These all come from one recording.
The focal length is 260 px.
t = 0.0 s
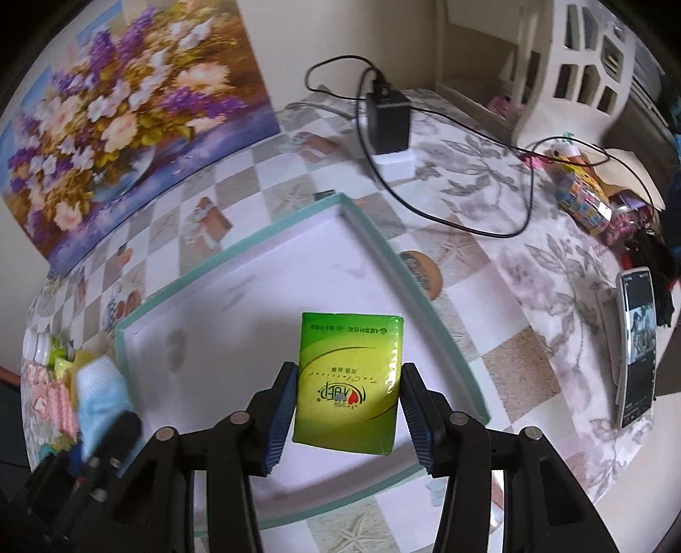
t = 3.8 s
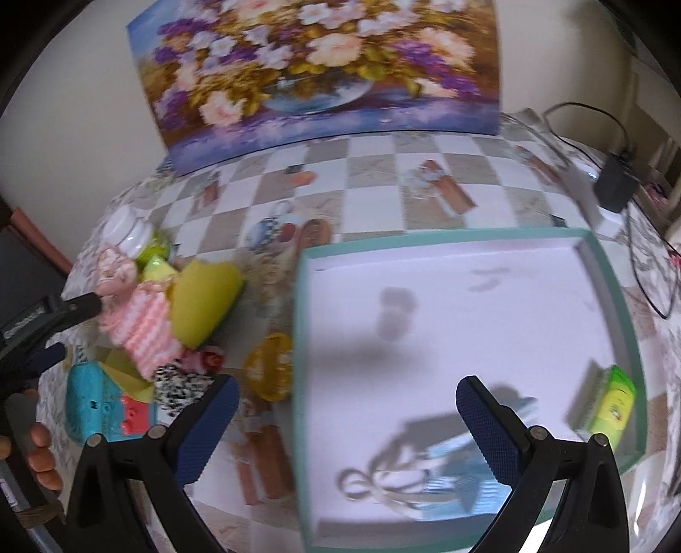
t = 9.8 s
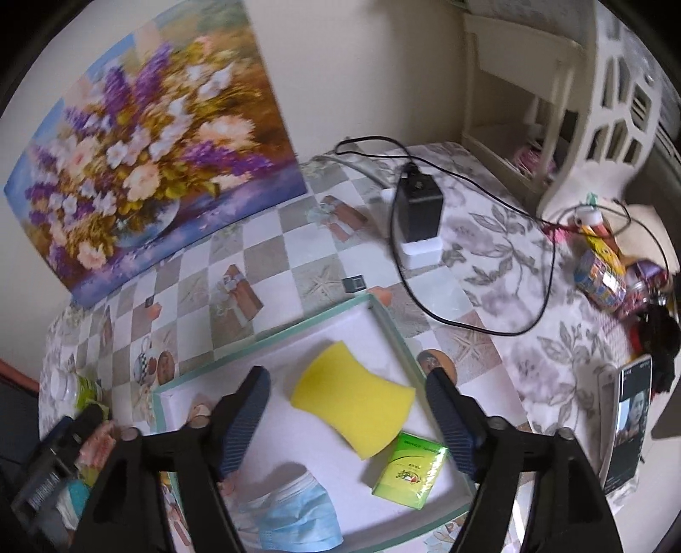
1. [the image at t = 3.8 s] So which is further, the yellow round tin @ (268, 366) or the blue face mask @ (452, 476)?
yellow round tin
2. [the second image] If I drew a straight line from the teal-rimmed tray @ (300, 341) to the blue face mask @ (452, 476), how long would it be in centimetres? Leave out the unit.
14.3
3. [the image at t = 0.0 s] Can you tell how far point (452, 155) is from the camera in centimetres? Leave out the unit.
28.9
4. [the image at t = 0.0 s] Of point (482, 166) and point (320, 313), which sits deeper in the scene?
point (482, 166)
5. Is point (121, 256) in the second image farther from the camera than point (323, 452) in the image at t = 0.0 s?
Yes.
